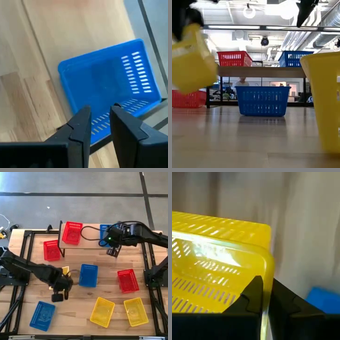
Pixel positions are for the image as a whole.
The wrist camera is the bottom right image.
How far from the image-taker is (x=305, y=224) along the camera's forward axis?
0.243 metres

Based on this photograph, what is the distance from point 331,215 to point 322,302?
0.144m

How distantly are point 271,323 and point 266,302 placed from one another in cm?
1.3

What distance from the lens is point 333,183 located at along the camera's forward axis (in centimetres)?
23.3

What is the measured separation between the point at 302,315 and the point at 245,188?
213mm

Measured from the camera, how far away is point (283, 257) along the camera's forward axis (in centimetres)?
25.5

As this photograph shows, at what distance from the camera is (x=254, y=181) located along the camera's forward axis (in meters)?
0.225

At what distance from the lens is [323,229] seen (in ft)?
0.810

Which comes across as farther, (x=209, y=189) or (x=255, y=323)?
(x=209, y=189)

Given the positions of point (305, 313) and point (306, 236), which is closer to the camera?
point (305, 313)

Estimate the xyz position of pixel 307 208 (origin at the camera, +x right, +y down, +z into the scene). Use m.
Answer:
(0.080, -0.075, 0.238)

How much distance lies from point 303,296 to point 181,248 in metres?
0.214

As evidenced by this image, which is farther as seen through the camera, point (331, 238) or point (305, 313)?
point (331, 238)

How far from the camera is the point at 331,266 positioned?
26.6 centimetres

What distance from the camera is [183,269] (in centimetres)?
20.0

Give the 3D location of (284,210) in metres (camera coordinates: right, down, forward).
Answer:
(0.044, -0.071, 0.236)

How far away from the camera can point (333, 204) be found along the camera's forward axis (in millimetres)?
239
